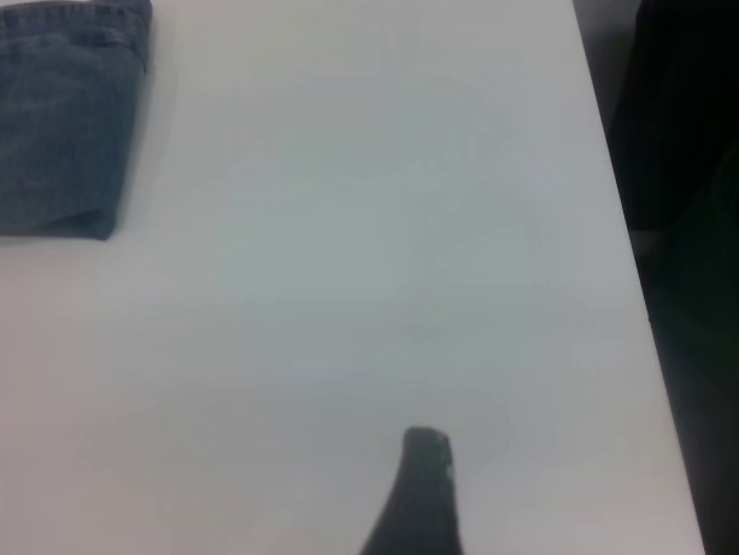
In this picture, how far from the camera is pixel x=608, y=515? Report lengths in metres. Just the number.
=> 0.392
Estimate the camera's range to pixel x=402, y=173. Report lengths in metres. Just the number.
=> 0.519
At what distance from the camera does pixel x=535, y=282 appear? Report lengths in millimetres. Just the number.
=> 470
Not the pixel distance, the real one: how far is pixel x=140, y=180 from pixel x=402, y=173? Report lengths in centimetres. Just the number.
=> 18.3
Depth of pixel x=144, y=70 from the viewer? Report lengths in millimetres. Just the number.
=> 563
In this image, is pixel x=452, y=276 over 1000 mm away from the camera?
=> No.
